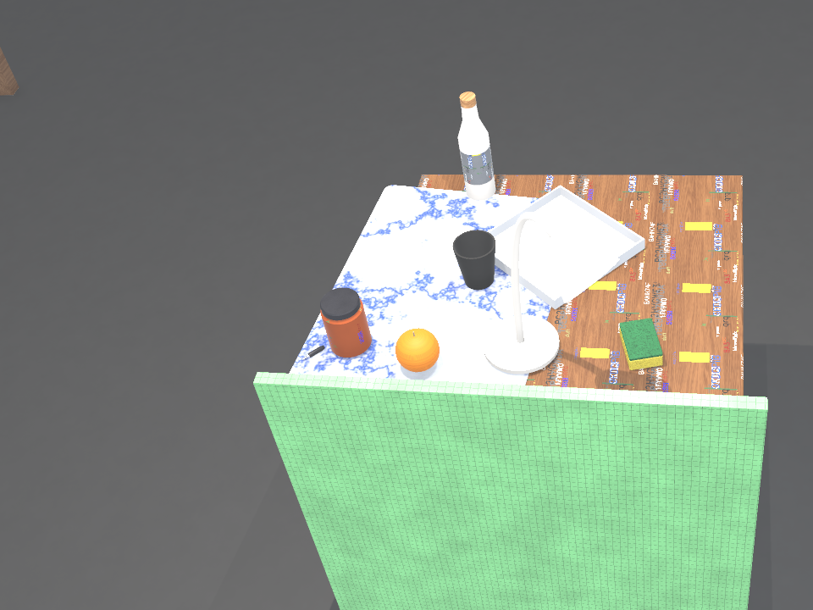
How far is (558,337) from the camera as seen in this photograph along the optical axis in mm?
1958

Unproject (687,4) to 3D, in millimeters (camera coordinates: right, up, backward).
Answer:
(952, 1018, -3839)

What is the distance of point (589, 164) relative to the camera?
332.1cm

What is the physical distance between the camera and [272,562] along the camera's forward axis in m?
2.516

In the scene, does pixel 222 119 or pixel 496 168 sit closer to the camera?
pixel 496 168

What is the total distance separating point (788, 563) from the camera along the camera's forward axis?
7.599 ft

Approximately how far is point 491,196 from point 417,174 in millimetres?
1162

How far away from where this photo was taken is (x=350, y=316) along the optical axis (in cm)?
195.2

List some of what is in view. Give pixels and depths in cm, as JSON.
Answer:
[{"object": "sponge", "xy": [641, 344], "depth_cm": 189.7}, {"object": "jar", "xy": [345, 322], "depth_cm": 195.5}]

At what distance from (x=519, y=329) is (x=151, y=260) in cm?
169.3

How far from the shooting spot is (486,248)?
208.9cm

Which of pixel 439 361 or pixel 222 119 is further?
pixel 222 119

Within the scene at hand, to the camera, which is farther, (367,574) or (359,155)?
(359,155)

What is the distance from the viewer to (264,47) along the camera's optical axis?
4.080 m

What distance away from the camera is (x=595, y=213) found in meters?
2.171

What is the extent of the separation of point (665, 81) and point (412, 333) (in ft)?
6.386

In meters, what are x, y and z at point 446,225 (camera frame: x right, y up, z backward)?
(0.079, 0.156, -2.234)

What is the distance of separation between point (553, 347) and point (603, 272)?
0.317 meters
